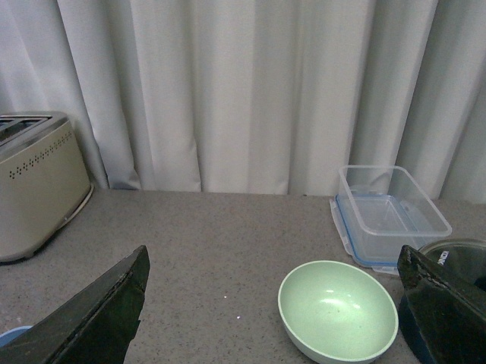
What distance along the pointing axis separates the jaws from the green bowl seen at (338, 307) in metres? 0.195 meters
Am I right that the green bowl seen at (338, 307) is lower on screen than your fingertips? yes
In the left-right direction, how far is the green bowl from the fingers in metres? right 0.120 meters
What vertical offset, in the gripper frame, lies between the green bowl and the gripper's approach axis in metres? down 0.278 meters
